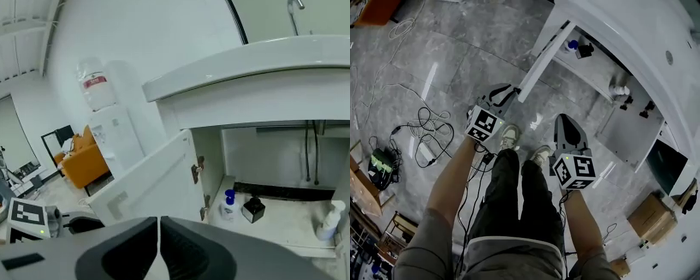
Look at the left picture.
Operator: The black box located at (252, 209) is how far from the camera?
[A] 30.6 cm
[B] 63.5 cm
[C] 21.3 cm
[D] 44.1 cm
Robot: D
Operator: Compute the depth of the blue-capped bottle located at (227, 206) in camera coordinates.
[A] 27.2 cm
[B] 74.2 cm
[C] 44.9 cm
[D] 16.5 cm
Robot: C
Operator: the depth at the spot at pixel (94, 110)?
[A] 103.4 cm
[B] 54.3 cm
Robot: A
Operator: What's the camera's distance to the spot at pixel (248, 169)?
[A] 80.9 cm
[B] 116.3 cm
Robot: A
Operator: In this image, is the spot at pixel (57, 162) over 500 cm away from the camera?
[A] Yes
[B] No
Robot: B
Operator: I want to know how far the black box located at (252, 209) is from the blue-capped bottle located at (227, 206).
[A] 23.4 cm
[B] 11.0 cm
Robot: B
